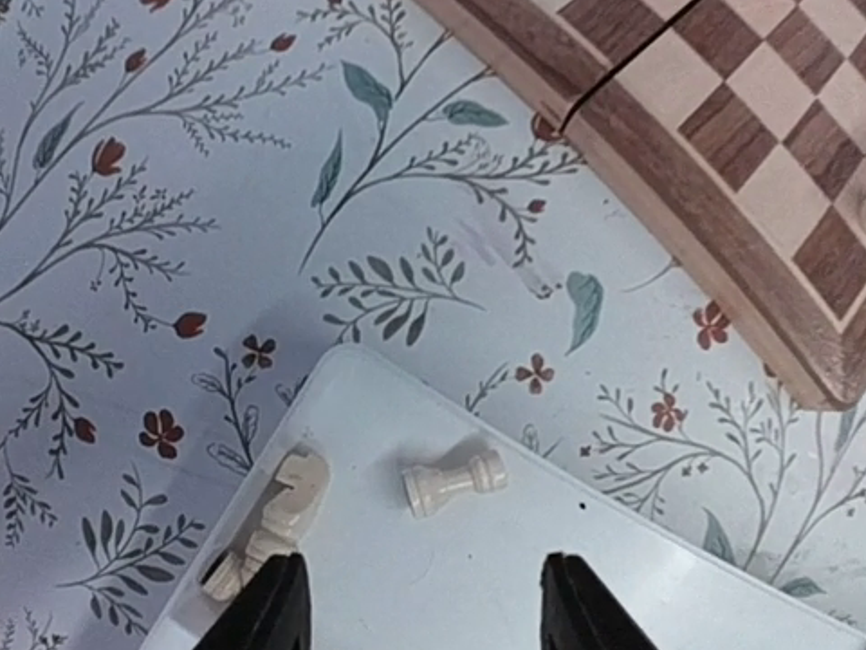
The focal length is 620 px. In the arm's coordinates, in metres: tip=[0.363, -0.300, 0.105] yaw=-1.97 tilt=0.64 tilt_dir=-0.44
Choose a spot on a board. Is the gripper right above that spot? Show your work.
Board: at (684, 4)
Going straight down, the gripper lands at: (417, 496)
Offset right in the picture: about 0.099 m
Offset up in the picture: about 0.168 m
Picture right, in the arm's axes = (cos(yaw), sin(yaw)) = (cos(-1.97), sin(-1.97)) = (-0.389, -0.921)
Picture up, in the arm's axes = (-sin(yaw), cos(yaw)) = (0.921, -0.389)
Move = offset right * picture right + offset up * picture up = 0.099 * (-0.389, -0.921) + 0.168 * (0.921, -0.389) = (0.116, -0.157) m
New position = tip + move = (0.363, -0.300) + (0.116, -0.157) = (0.479, -0.457) m
Length of the move = sqrt(0.116^2 + (-0.157)^2) = 0.195 m
Lined up (within 0.02 m)? 0.195 >= 0.02, so no
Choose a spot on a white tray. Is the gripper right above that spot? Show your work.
White tray: at (426, 605)
Going straight down, the gripper lands at: (417, 496)
Offset right in the picture: about 0.003 m
Offset up in the picture: about -0.041 m
Picture right, in the arm's axes = (cos(yaw), sin(yaw)) = (cos(-1.97), sin(-1.97)) = (-0.389, -0.921)
Picture up, in the arm's axes = (-sin(yaw), cos(yaw)) = (0.921, -0.389)
Move = offset right * picture right + offset up * picture up = 0.003 * (-0.389, -0.921) + (-0.041) * (0.921, -0.389) = (-0.039, 0.013) m
New position = tip + move = (0.363, -0.300) + (-0.039, 0.013) = (0.324, -0.287) m
Length of the move = sqrt((-0.039)^2 + 0.013^2) = 0.041 m
Lined up (within 0.02 m)? 0.041 >= 0.02, so no
